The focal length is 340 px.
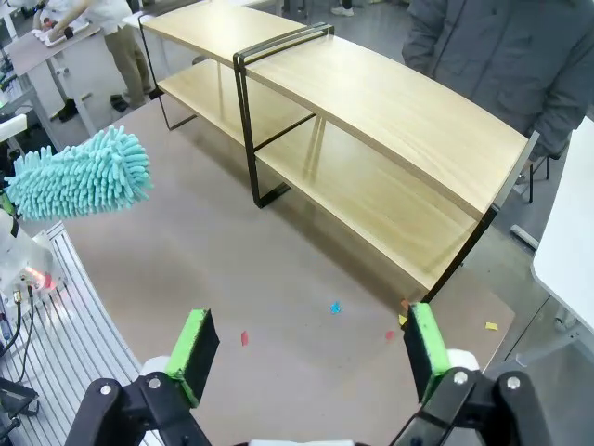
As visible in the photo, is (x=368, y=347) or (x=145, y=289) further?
(x=145, y=289)

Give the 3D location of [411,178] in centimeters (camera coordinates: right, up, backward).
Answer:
(20.9, 9.3, -58.5)

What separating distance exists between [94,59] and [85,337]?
376.7cm

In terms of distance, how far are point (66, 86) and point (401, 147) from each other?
317.3 centimetres

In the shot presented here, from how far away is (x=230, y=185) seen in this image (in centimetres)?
78.2

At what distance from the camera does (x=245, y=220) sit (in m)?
0.72

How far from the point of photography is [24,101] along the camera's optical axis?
4.818ft

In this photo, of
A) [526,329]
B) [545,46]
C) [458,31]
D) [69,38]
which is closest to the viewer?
[545,46]

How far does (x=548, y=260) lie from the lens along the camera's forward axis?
67.2cm

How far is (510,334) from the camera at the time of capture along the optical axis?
4.577 feet

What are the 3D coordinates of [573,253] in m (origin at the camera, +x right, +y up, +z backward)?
(0.742, -0.064, -0.683)

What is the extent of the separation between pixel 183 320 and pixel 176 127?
58.9 cm

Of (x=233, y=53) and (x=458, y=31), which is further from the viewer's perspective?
(x=458, y=31)

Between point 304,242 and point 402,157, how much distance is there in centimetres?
37.1

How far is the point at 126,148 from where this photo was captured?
39.9 centimetres

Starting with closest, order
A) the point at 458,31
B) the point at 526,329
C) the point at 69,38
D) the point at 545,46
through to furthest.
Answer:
the point at 545,46 → the point at 458,31 → the point at 526,329 → the point at 69,38

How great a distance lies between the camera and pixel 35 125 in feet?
6.58

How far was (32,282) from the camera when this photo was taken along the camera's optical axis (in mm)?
720

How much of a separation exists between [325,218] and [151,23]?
61.3 centimetres

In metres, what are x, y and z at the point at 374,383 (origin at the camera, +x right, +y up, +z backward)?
(0.133, -0.265, -0.528)

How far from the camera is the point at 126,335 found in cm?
56.9

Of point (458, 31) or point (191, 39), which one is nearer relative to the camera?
point (191, 39)

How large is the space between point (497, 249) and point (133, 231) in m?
1.82
